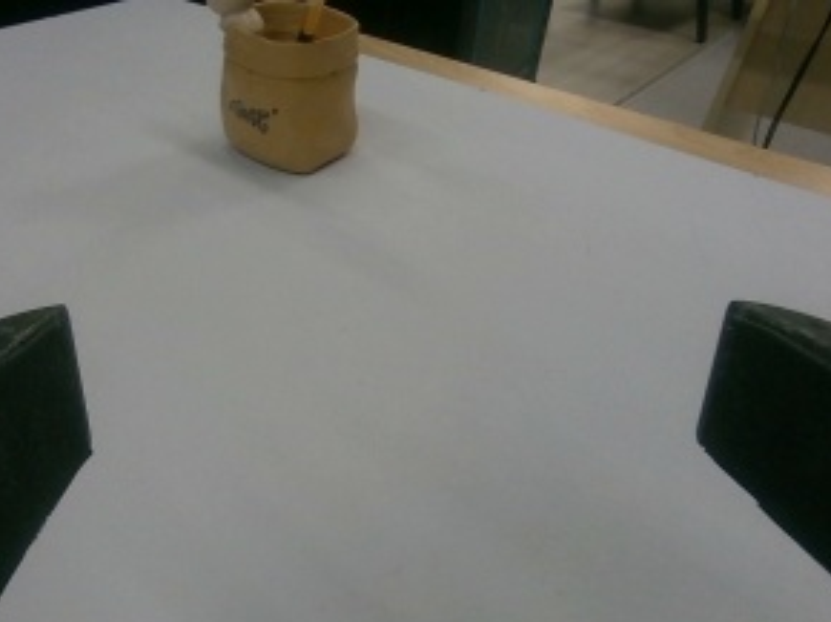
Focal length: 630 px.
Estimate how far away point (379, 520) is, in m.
0.20
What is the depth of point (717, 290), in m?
0.30
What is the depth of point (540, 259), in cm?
31.6
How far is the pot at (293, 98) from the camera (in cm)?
37.0
